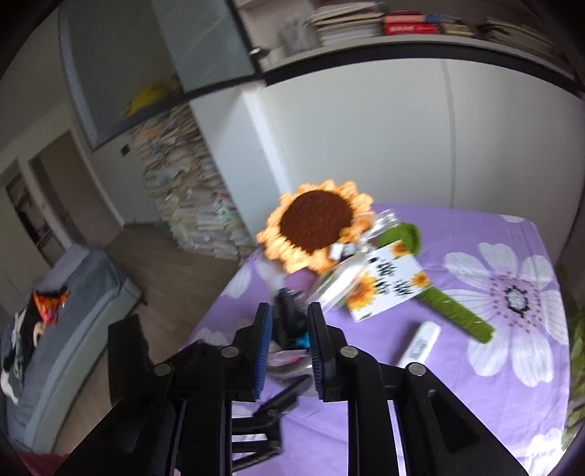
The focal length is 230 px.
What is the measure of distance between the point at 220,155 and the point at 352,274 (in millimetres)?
666

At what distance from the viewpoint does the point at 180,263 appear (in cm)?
150.3

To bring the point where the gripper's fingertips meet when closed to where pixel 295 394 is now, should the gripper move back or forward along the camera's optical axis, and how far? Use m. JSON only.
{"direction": "forward", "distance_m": 0.027}

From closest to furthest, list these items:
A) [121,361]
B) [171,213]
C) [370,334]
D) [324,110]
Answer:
1. [121,361]
2. [370,334]
3. [324,110]
4. [171,213]

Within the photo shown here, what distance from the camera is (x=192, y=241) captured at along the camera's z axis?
1467mm

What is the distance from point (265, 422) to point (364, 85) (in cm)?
65.1

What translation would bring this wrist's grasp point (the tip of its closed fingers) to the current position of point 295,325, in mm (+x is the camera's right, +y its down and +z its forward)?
(2, 17, 26)

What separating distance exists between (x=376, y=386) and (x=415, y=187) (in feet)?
2.131

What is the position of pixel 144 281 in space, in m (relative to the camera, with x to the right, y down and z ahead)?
(-1.161, 0.242, 1.505)

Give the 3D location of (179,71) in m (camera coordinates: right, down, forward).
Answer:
(-0.339, -0.547, 0.462)

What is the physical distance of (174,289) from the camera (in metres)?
1.303

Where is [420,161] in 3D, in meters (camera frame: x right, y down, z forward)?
(0.354, -0.241, 0.506)

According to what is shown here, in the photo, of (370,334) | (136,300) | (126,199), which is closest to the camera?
(370,334)

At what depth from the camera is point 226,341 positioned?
12.01 inches

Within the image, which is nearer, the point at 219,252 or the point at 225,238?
the point at 225,238

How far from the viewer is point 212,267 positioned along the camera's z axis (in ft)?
4.418

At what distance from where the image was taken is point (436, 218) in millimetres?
360

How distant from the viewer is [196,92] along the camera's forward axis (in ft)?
1.244

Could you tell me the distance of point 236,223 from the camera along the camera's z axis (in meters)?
1.100

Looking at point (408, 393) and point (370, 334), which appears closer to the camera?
point (408, 393)

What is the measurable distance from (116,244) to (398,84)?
352.6 cm

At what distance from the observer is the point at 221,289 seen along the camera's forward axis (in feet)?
3.858

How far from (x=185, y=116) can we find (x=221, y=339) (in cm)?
89.2

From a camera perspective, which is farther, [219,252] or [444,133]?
[219,252]

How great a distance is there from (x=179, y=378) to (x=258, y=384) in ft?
0.095

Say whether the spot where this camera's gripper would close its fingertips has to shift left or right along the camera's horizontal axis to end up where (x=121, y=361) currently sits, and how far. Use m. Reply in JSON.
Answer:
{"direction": "left", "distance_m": 0.094}

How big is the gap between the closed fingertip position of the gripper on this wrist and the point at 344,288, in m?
0.152
